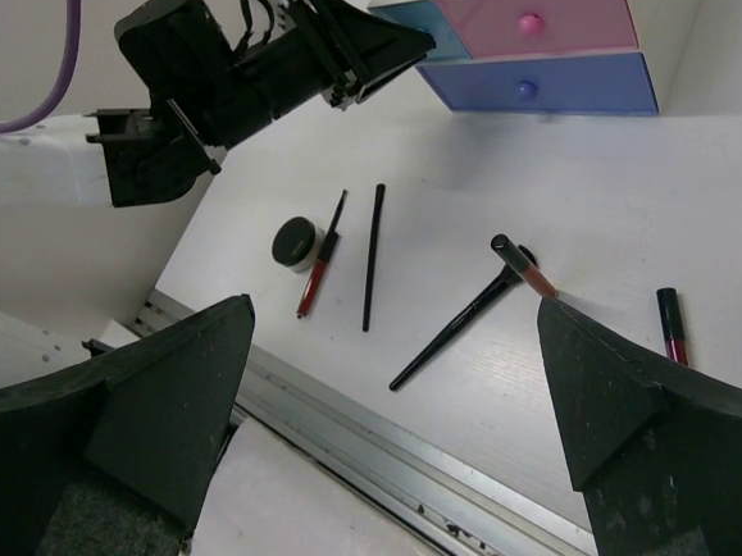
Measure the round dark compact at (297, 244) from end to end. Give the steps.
Actual size ≈ 5.9 cm
Edges: (286, 267), (309, 221)
Size in the image = sqrt((309 - 286)^2 + (267 - 221)^2) = 51 px
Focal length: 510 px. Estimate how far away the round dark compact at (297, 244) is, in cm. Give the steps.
Depth = focal length * actual size / size in the image = 510 * 5.9 / 51 = 59.0 cm
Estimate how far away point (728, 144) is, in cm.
38.8
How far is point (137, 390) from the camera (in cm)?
8.9
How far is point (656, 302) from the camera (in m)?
0.368
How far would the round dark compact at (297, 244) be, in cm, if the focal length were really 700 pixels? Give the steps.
Depth = focal length * actual size / size in the image = 700 * 5.9 / 51 = 81.0 cm
